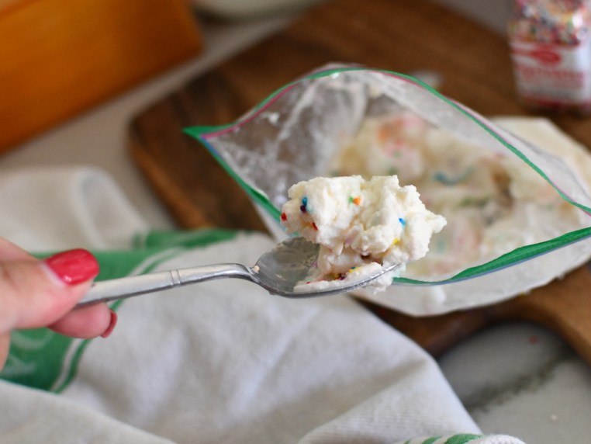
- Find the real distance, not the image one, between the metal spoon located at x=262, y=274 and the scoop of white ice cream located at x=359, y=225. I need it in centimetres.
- roughly 3.4 cm
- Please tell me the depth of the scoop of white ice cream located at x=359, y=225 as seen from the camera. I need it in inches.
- roughly 13.7 in
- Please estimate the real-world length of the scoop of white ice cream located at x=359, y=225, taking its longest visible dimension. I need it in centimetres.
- roughly 4.8 cm
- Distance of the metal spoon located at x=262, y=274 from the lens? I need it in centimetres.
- roughly 35.4 cm
